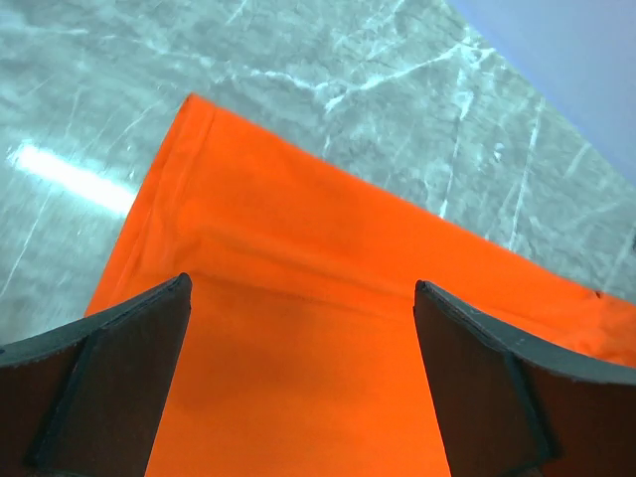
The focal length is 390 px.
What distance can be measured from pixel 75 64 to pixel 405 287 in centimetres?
29.0

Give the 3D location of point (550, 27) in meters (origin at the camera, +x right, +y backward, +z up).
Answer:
(0.212, -0.349, 0.194)

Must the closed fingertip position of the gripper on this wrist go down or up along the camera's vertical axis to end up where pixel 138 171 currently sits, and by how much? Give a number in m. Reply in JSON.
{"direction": "up", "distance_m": 0.063}

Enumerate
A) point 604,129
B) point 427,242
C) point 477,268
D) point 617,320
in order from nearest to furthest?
point 427,242 → point 477,268 → point 604,129 → point 617,320

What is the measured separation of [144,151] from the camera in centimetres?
25.3

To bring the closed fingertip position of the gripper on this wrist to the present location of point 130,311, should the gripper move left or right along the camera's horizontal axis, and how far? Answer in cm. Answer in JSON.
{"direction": "left", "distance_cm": 4.5}

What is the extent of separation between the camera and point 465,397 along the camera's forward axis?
97 millimetres

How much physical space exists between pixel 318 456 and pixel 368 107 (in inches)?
11.29

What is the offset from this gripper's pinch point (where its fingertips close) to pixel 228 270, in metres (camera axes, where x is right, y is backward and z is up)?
(-0.057, -0.128, -0.004)

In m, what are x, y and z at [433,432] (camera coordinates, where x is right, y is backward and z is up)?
(0.109, -0.359, -0.178)

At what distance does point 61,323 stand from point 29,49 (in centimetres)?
16.4

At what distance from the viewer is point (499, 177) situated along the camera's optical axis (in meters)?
0.392

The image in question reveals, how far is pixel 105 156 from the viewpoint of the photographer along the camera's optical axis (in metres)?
0.244

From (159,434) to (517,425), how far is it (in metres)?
0.253

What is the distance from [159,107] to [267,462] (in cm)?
26.6

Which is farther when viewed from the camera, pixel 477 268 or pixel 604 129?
pixel 604 129

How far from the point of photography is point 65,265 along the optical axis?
0.773 ft

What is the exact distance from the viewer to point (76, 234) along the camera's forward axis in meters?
0.238

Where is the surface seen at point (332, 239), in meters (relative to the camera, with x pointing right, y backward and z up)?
(0.013, -0.309, 0.001)

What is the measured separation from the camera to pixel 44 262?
0.231 meters

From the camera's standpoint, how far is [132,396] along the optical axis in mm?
104

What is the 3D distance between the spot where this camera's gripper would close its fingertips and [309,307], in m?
0.156

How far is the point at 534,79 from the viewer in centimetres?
40.5

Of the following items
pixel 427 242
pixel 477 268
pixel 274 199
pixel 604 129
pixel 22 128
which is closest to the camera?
pixel 22 128

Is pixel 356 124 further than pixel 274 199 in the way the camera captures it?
Yes

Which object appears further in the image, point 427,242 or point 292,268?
point 427,242

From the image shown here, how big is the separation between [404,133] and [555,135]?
0.208m
